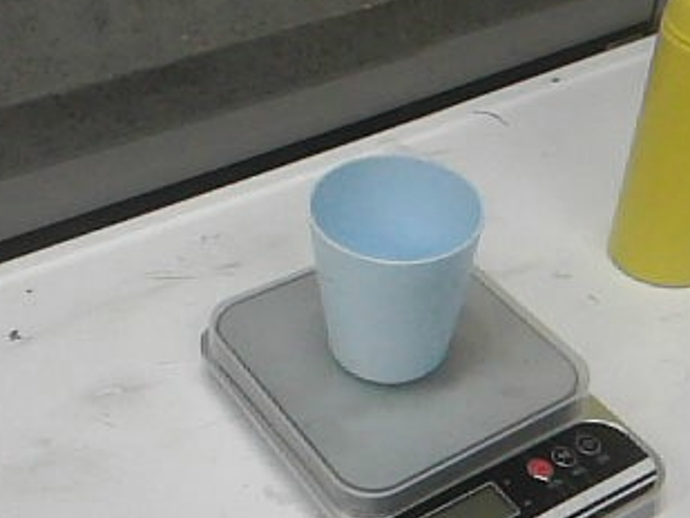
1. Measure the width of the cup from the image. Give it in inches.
2.5 inches
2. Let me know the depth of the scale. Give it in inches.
19.2 inches
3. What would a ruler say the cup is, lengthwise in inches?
4.0 inches
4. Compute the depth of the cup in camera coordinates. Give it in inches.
19.6 inches
